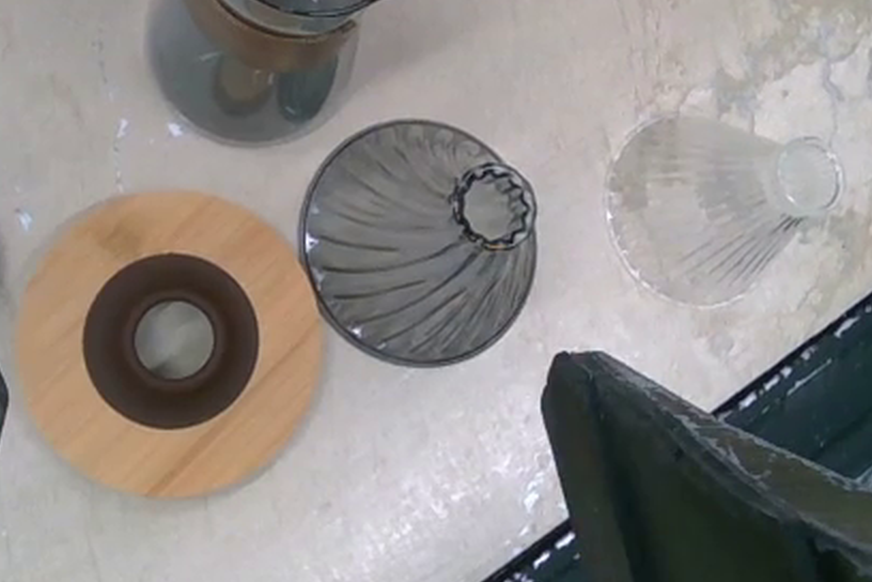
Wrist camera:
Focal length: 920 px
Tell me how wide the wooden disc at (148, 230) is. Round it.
12 centimetres.
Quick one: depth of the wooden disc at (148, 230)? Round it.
37 centimetres.
